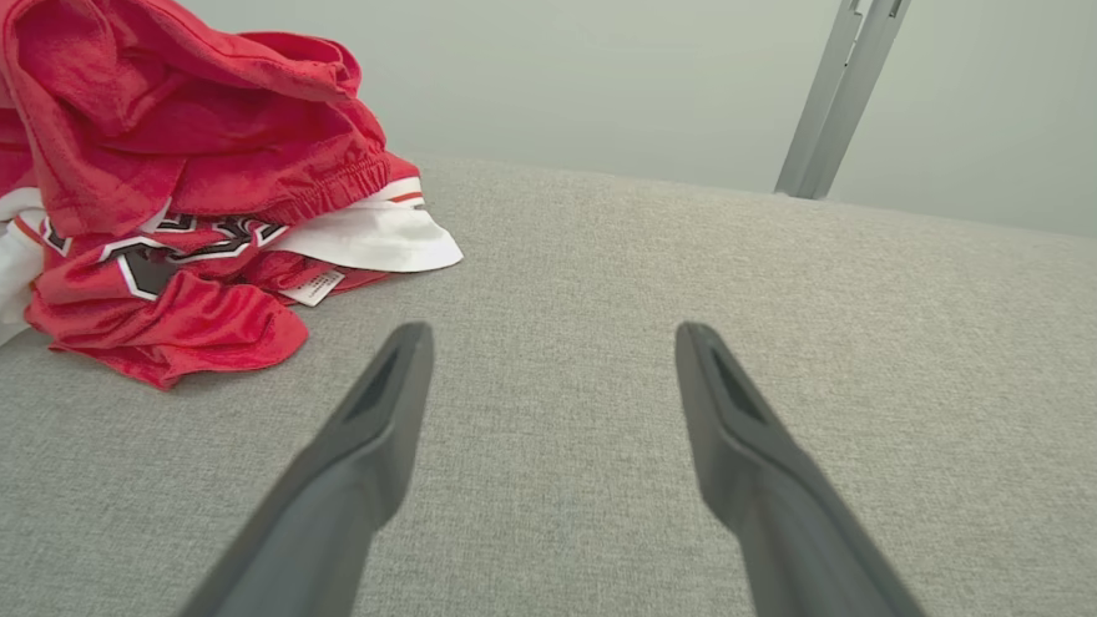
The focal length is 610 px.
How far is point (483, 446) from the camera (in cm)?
25.5
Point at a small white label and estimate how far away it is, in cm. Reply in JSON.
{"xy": [311, 292], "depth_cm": 31.4}
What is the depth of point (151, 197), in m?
0.255
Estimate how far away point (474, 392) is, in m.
0.277
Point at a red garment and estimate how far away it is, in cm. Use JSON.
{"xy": [71, 92], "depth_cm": 21.5}
